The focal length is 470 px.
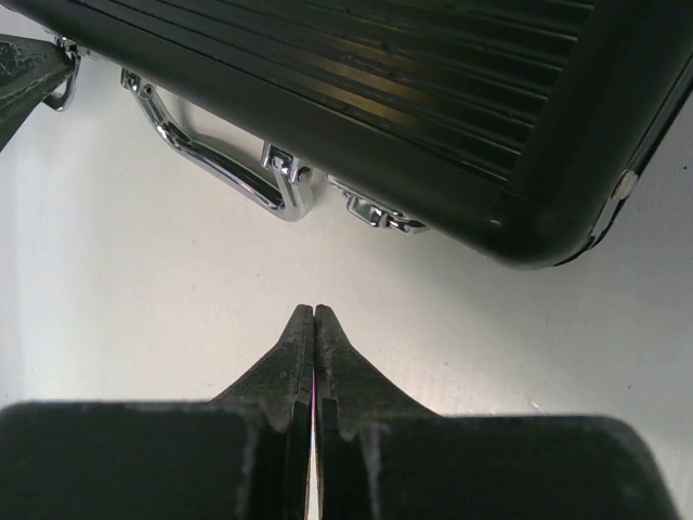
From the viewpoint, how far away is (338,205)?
0.606 ft

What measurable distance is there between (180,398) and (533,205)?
0.735 ft

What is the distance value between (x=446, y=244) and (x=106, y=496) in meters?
0.142

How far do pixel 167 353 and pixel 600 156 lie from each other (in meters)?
0.236

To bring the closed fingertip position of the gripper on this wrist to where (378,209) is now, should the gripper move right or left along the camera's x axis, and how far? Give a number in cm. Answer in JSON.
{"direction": "right", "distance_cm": 1.9}

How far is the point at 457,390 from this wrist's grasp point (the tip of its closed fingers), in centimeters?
5.6

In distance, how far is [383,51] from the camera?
99 mm

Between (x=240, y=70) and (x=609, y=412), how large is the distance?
0.140 metres

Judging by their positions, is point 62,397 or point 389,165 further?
point 62,397

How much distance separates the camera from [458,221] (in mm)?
94

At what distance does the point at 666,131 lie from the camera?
0.122m

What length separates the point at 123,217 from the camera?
0.273m

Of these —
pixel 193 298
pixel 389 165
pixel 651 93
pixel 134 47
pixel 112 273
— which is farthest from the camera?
pixel 112 273

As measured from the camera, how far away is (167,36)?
14.2 cm

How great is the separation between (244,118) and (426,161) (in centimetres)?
5.8

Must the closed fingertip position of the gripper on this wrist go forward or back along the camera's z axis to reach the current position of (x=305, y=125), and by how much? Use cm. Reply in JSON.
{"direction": "back", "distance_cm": 3.6}

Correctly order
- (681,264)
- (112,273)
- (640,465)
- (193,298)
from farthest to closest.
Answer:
(112,273)
(193,298)
(681,264)
(640,465)

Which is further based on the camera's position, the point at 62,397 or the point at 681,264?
the point at 62,397

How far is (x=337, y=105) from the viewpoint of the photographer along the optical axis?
10.7 cm

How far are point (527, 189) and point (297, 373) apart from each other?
5.5cm

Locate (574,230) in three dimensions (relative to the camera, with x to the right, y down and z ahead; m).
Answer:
(0.042, -0.006, 0.089)

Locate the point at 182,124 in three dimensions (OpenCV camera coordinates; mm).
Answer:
(-86, -71, 237)

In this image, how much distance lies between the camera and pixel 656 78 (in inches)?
3.14

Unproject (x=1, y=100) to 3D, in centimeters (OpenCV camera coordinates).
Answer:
(-16.3, -7.5, 20.9)

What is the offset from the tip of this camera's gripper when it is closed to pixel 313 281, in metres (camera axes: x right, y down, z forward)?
(-0.004, -0.008, 0.045)

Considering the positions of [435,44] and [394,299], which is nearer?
[435,44]

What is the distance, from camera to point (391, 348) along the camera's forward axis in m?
0.175
